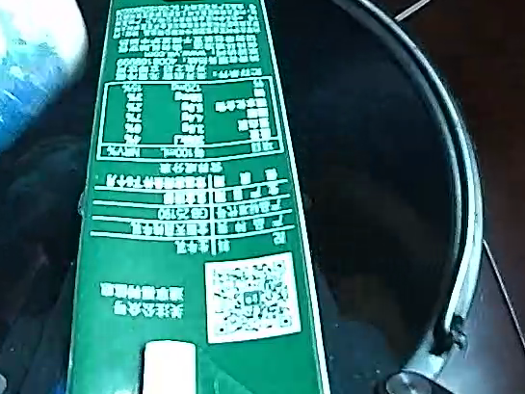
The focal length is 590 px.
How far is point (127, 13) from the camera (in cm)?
13.7
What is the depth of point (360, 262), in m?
0.287
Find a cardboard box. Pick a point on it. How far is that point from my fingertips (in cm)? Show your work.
Where the fingertips would meet: pixel (196, 282), depth ≈ 12.9 cm
Cardboard box: pixel (197, 384), depth ≈ 7.7 cm
Forward = object depth − fingertip depth = 7.7 − 12.9 = -5.2 cm
Right of the fingertips ≈ 0.0 cm
Down from the fingertips ≈ 0.0 cm
Straight-line distance = √(forward² + right² + down²) = √((-5.2)² + 0.0² + 0.0²) = 5.2 cm
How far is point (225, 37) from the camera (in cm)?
13.0
